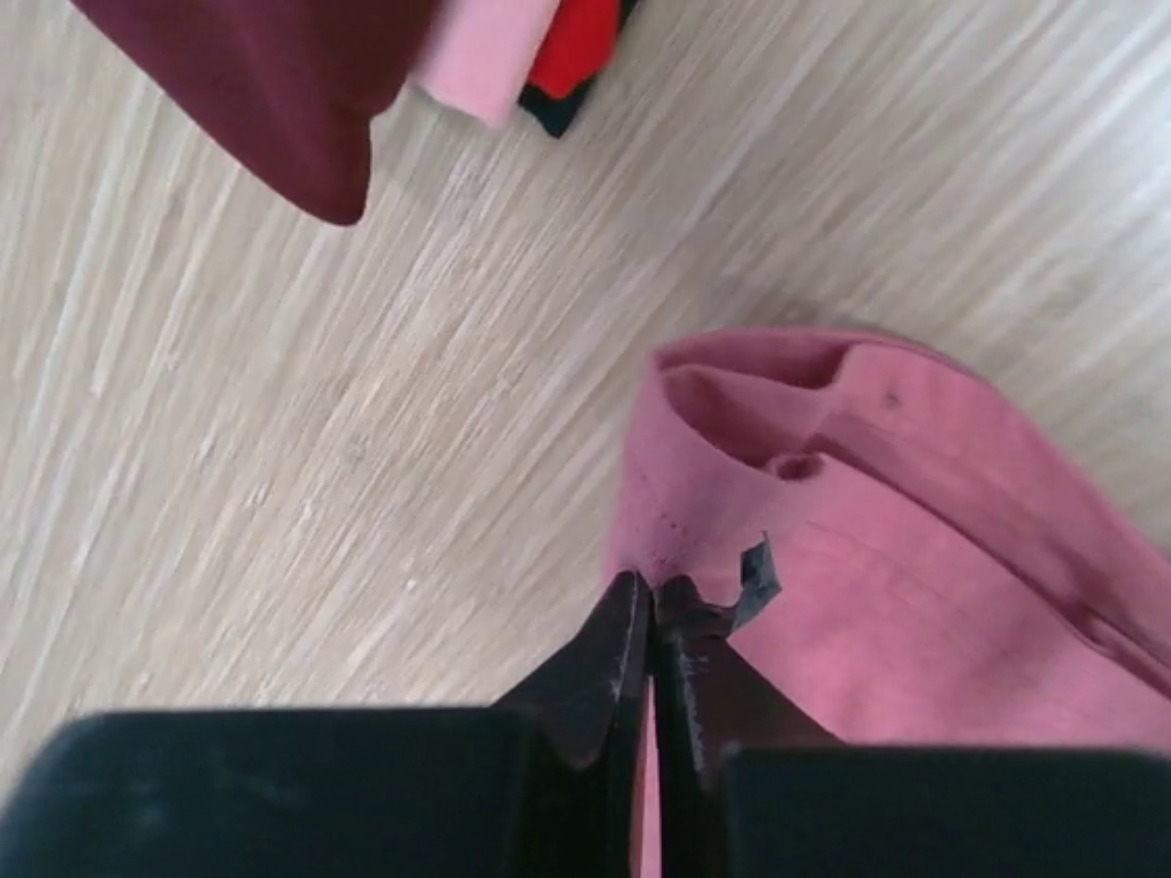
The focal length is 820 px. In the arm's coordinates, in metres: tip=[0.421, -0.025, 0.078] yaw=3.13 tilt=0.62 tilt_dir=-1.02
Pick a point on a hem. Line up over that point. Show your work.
Hem: pixel (687, 521)
Spot straight below the gripper: (692, 551)
Offset right in the image ~ -0.003 m
Offset up in the image ~ 0.005 m
Image right, in the arm's axes = (cos(yaw), sin(yaw)) = (cos(3.13), sin(3.13)) = (-1.000, 0.012)
Image up, in the arm's axes = (-sin(yaw), cos(yaw)) = (-0.012, -1.000)
Move = offset right * image right + offset up * image up = -0.003 * (-1.000, 0.012) + 0.005 * (-0.012, -1.000) = (0.003, -0.005) m
Target = tip + move = (0.421, -0.025) + (0.003, -0.005) = (0.424, -0.030) m
Distance to move = sqrt(0.003**2 + (-0.005)**2) = 0.006 m
Lined up to begin with (within 0.02 m)? 0.006 < 0.02, so yes
